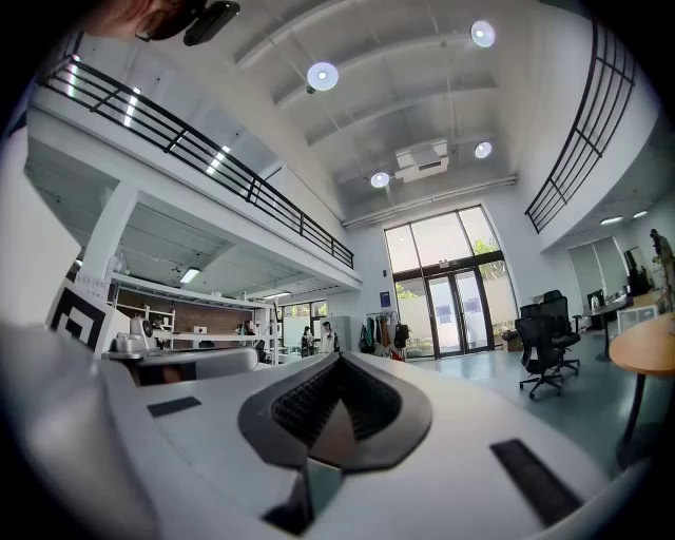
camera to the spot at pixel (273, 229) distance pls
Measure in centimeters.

The camera is 230.3 centimeters from the spot at pixel (273, 229).

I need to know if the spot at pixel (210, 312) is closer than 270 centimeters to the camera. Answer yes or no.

no

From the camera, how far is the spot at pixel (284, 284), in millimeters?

The spot at pixel (284, 284) sits about 4221 millimeters away.

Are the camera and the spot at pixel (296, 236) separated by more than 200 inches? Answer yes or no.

no

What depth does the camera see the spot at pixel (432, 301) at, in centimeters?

About 443.5 centimeters.

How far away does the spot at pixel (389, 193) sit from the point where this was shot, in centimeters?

489.8 centimeters from the camera.

